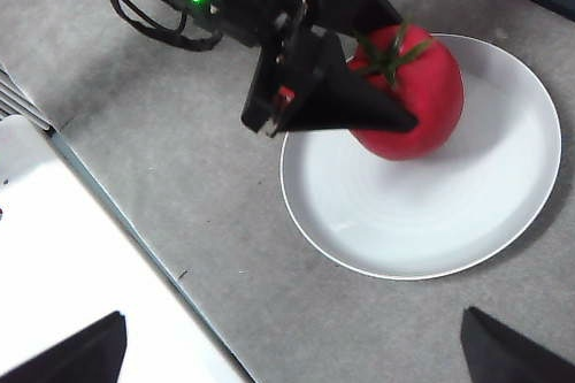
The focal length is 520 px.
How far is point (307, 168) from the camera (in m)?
0.389
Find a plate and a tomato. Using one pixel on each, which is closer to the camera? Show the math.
Plate: at (424, 219), depth ~ 34.6 cm
Tomato: at (427, 86), depth ~ 30.3 cm
Comparison: 30.3 < 34.6
Closer to the camera: tomato
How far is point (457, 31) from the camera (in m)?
0.396
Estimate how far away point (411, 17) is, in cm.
41.7
